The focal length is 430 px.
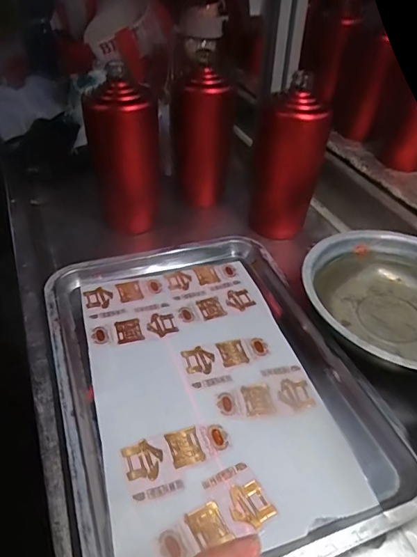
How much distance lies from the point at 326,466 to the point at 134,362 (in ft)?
0.64

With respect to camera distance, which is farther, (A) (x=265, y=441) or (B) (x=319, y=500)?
(A) (x=265, y=441)

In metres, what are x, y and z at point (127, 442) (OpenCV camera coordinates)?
(-0.066, 0.134, 0.351)

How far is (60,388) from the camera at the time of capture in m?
0.37

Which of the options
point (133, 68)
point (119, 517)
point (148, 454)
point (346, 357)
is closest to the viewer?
point (119, 517)

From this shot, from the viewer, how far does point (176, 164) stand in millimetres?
649

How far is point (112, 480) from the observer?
1.056 ft

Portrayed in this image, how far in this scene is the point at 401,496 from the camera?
0.32 meters

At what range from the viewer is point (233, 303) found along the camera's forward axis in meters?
0.48

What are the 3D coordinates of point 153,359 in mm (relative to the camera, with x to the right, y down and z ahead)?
(-53, 79, 420)

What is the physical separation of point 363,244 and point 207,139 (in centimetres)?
26.9

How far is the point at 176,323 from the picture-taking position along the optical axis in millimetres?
458

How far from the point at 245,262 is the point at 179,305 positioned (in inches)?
4.34

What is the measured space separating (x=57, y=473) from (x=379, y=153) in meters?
0.71

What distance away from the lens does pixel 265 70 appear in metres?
0.65

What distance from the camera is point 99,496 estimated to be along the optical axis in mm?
305

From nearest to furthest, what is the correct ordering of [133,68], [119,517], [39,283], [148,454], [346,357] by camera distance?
1. [119,517]
2. [148,454]
3. [346,357]
4. [39,283]
5. [133,68]

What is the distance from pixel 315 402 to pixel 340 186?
0.39 m

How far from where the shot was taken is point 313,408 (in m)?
0.39

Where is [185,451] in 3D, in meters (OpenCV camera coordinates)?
(-0.018, 0.141, 0.348)

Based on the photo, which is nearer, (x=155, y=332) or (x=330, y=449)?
(x=330, y=449)

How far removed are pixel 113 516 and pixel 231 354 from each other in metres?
0.18
